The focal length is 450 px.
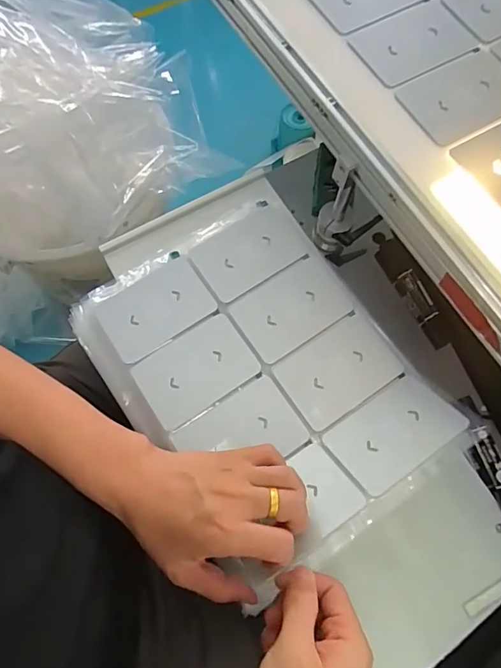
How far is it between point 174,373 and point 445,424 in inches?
10.46

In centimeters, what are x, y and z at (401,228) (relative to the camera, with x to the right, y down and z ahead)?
(14.2, -10.0, 42.4)

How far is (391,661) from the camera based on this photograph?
1.366 feet

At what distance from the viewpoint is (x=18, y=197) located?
666 millimetres

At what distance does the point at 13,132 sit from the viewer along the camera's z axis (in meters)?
0.61

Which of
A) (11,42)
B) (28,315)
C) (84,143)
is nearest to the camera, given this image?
(11,42)

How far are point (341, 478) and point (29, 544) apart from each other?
0.25m

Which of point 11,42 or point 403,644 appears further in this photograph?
point 11,42

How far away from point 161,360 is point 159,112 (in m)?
0.57

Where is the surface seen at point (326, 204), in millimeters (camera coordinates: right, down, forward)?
(92, -157, 545)

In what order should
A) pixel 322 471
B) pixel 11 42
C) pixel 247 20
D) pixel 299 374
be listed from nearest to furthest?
pixel 322 471 < pixel 299 374 < pixel 247 20 < pixel 11 42

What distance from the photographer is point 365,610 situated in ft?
1.46

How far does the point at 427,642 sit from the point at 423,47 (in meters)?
0.59

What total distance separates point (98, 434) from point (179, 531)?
4.10 inches

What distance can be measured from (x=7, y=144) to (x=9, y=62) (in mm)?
102

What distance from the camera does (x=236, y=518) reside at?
329mm

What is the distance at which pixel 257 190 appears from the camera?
554 mm

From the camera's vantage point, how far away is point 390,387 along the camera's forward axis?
1.486 feet

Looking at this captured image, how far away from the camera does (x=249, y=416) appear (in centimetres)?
44.3

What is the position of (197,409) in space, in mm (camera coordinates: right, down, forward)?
(-53, 76, 446)

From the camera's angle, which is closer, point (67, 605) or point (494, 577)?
point (67, 605)

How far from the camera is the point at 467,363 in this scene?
513 millimetres

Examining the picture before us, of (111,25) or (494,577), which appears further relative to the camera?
(111,25)
